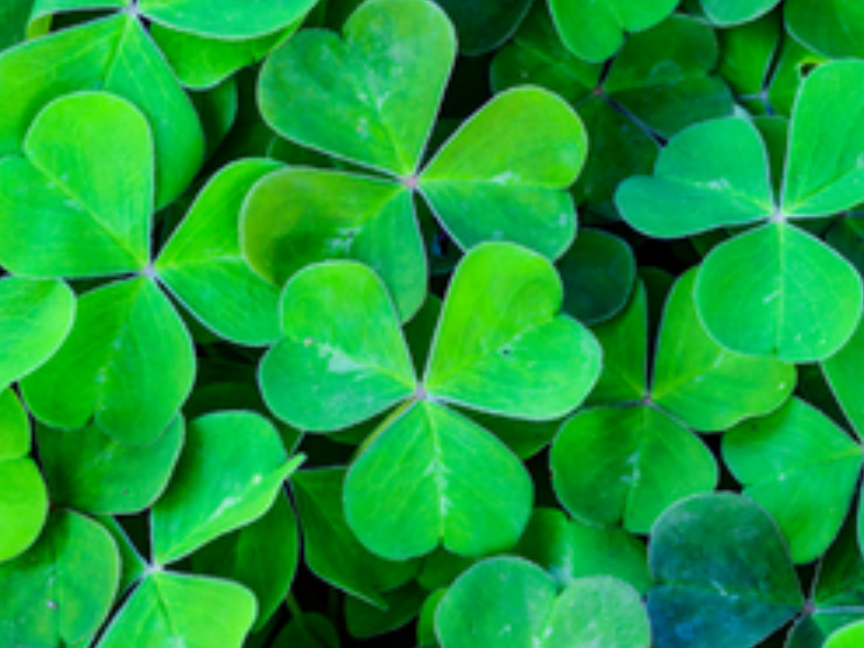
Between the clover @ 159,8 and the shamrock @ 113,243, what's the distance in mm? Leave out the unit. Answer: 24
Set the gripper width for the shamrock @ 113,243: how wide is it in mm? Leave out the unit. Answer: 33
